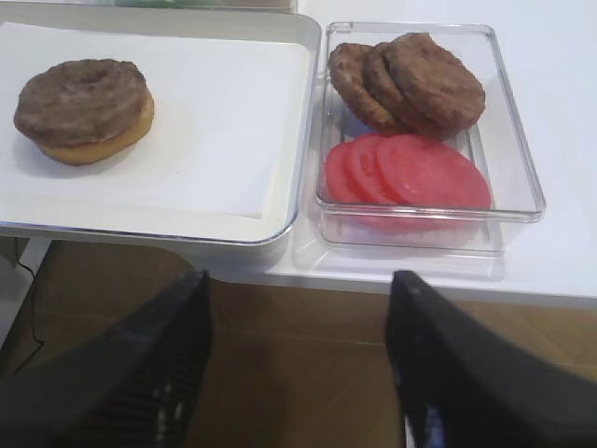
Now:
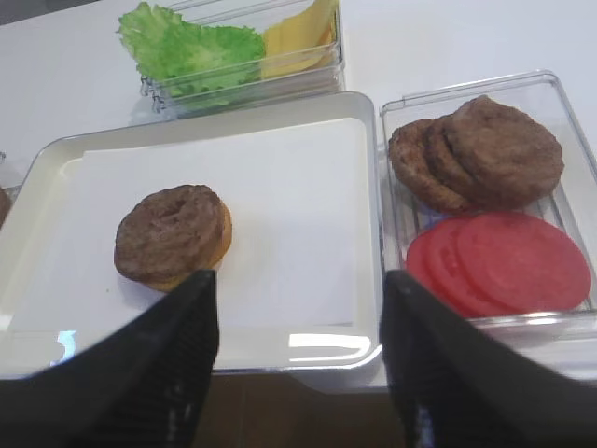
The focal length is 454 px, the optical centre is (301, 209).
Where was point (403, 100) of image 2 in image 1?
[351, 24]
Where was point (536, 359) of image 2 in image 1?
[429, 268]
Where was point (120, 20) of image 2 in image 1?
out of view
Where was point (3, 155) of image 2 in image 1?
out of view
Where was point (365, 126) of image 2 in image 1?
[309, 54]
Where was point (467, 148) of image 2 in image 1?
[403, 65]
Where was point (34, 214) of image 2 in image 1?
out of view
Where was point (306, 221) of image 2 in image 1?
[233, 124]
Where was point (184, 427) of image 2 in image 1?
on the gripper
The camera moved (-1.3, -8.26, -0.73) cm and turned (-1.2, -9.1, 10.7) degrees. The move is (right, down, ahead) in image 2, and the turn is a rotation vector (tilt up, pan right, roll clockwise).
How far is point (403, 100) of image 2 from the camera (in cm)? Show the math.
In image 1: (351, 24)
Lens distortion: small
Corrected for the turn = (351, 24) rotated by (1.2, 9.1, -10.7) degrees = (388, -5)
Parallax in y = -5 - 100 = -105 px
Pixels from centre = -5 - 209 = -214 px
Depth = (focal length * move down - pixels from centre * move ahead) / parallax = (454 * (-8.26) - (-214) * (-0.73)) / (-105) = (-3750.04 - 156.22) / (-105) = -3906.26 / (-105) = 37.2 cm
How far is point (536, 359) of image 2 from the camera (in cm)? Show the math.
In image 1: (429, 268)
Lens distortion: small
Corrected for the turn = (429, 268) rotated by (1.2, 9.1, -10.7) degrees = (519, 229)
Parallax in y = 229 - 359 = -130 px
Pixels from centre = 229 - 209 = 20 px
Depth = (focal length * move down - pixels from centre * move ahead) / parallax = (454 * (-8.26) - 20 * (-0.73)) / (-130) = (-3750.04 - (-14.6)) / (-130) = -3735.44 / (-130) = 28.7 cm
